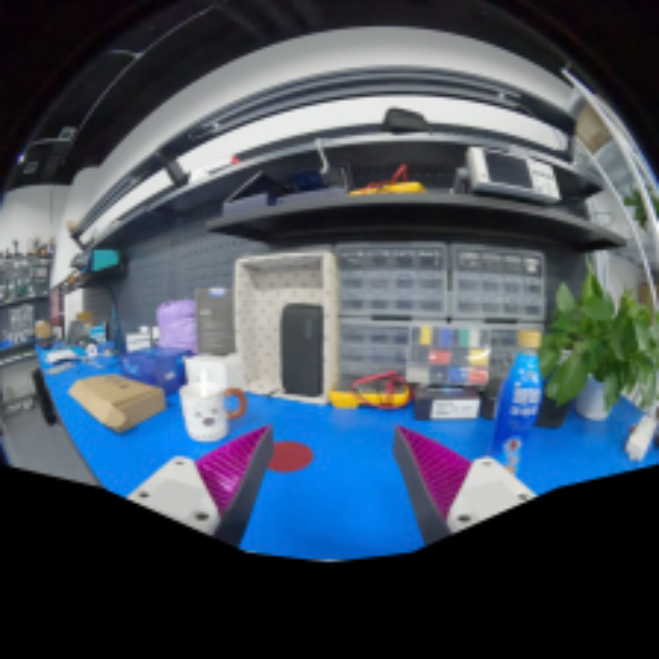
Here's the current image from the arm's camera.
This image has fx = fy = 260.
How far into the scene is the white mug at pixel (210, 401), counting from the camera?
The white mug at pixel (210, 401) sits 385 mm from the camera.

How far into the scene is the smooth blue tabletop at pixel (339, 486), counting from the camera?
The smooth blue tabletop at pixel (339, 486) sits 294 mm from the camera.

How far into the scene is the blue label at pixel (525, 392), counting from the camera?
The blue label at pixel (525, 392) sits 220 mm from the camera.

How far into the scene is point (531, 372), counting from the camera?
Point (531, 372) sits 223 mm from the camera.

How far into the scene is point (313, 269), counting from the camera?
Point (313, 269) sits 635 mm from the camera.

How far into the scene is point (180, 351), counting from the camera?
Point (180, 351) sits 652 mm from the camera.

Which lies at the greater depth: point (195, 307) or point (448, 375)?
In terms of distance to the camera, between point (195, 307) and point (448, 375) the larger belongs to point (195, 307).

